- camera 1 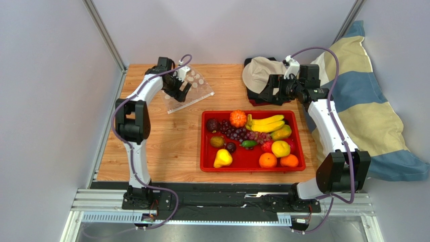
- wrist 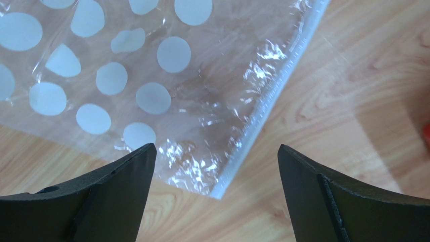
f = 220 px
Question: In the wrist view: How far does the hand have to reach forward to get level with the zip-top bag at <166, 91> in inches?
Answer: approximately 2.7 inches

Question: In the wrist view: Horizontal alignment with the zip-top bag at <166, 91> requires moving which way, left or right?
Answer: left

